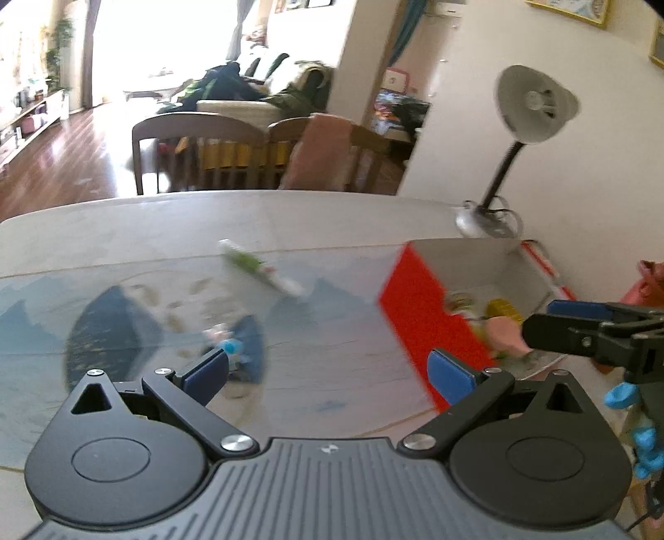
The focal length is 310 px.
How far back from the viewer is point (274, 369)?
319 millimetres

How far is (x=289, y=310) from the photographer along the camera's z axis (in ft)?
1.253

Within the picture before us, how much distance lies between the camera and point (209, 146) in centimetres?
166.2

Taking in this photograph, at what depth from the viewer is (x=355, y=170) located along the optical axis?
1.103 m

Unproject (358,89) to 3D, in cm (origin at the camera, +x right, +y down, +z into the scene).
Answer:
(20.0, -126.2, 181.6)

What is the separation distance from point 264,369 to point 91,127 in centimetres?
383.8

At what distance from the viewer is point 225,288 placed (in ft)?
1.258

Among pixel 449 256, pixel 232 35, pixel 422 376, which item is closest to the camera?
pixel 422 376

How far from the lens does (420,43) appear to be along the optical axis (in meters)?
3.749

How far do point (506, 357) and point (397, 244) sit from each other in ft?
0.893

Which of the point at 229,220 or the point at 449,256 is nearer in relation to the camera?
the point at 449,256

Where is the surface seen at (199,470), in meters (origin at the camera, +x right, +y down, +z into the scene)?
(-0.025, 0.037, 0.049)

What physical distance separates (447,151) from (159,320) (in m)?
1.055

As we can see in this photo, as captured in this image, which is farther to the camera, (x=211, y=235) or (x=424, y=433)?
(x=211, y=235)

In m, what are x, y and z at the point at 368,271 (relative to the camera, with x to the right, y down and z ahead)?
(0.060, -0.010, 0.473)

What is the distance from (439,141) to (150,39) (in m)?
4.289

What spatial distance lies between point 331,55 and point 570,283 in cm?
193.9

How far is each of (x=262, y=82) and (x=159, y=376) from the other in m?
2.675

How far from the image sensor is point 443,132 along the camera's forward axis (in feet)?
3.322

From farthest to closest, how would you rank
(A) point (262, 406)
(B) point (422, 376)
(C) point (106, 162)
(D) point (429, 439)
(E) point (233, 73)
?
(C) point (106, 162), (E) point (233, 73), (B) point (422, 376), (A) point (262, 406), (D) point (429, 439)

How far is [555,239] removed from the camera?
26.77 inches

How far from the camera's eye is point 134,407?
7.6 cm
